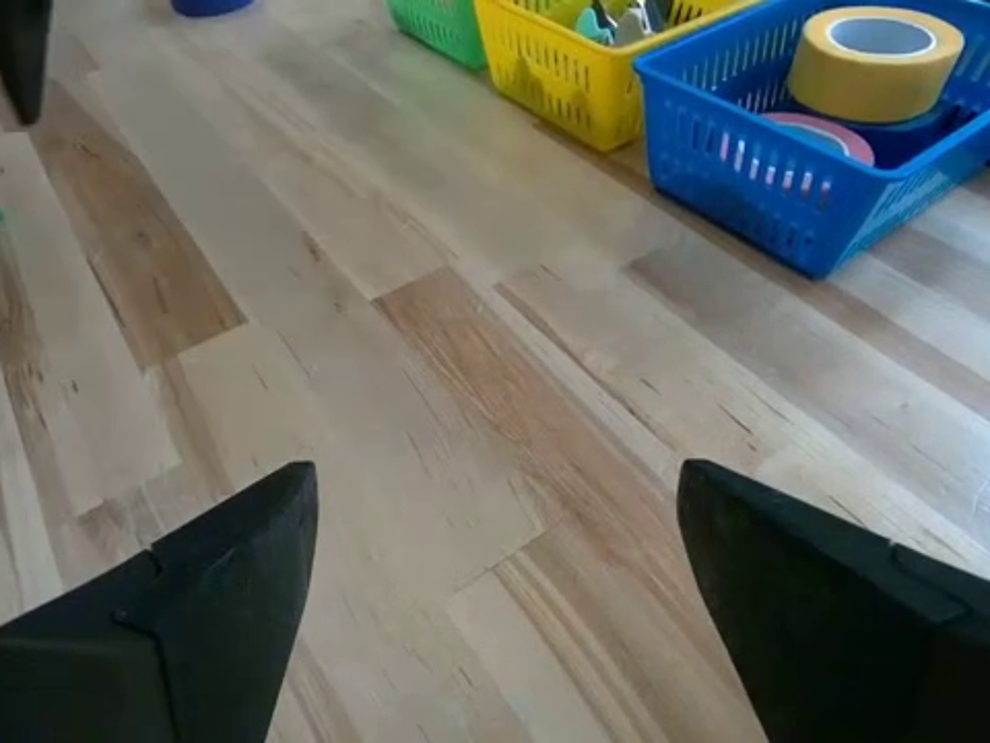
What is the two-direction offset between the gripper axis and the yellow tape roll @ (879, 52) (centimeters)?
To line the gripper up with the yellow tape roll @ (879, 52) in its own frame, it should move 17.7 cm right and 8.5 cm up.
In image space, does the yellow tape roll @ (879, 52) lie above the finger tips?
Yes.
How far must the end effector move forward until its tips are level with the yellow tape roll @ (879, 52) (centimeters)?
22.0 cm.
